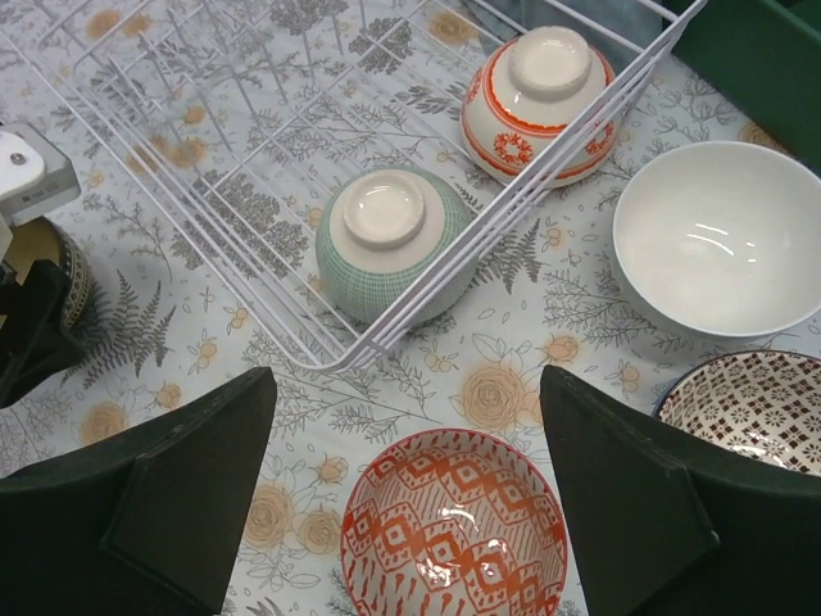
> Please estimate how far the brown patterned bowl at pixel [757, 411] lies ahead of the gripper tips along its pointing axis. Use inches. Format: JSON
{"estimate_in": 2.2}
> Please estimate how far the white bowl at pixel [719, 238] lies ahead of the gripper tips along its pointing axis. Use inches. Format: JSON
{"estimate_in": 6.6}
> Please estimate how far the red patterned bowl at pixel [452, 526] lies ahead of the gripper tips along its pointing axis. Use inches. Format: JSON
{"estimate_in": 0.6}
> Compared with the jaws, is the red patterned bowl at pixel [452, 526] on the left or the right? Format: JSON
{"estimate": "right"}
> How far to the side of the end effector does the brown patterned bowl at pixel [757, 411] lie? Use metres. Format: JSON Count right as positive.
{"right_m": 0.194}
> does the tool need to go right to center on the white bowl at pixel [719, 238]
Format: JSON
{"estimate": true}
